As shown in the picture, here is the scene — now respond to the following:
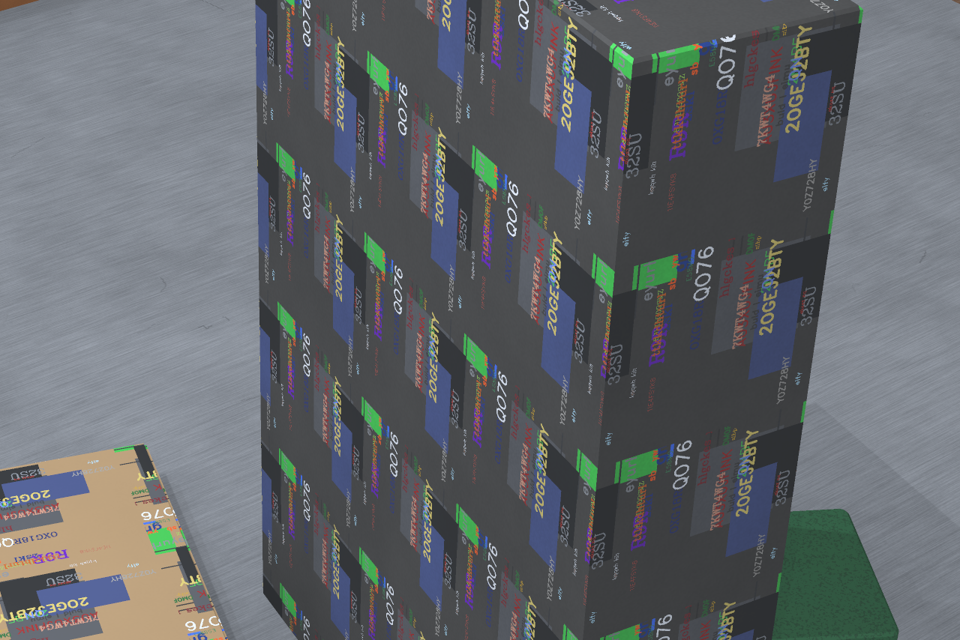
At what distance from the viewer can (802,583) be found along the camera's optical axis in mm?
763

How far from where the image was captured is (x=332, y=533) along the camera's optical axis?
71.5cm

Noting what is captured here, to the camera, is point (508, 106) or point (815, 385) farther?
point (815, 385)

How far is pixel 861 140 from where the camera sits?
1.066 metres

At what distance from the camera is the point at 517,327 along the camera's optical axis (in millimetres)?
571

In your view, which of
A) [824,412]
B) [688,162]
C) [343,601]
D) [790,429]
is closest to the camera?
[688,162]

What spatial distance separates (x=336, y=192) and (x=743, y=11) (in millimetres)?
168

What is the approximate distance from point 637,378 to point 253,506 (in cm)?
30.9

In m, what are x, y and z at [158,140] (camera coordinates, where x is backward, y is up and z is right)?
(-1.039, 0.080, -0.143)

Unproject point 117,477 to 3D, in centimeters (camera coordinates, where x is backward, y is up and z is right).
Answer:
(-80.8, -5.4, -12.5)

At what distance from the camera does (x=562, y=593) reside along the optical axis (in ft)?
1.922

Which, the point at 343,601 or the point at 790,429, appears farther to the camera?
the point at 343,601

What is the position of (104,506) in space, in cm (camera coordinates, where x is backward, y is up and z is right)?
(-79.4, -6.3, -12.7)

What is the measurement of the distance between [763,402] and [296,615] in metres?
0.242

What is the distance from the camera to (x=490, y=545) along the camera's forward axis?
24.26 inches

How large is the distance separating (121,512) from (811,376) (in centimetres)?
27.8

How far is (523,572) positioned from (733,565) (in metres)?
0.054

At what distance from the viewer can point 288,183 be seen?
2.218 feet

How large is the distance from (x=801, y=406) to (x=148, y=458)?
1.015 ft

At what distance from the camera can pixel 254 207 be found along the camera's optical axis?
995 mm

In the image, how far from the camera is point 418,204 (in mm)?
603

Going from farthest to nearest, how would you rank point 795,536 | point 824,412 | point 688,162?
point 824,412
point 795,536
point 688,162

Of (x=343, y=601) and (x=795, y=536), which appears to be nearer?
(x=343, y=601)
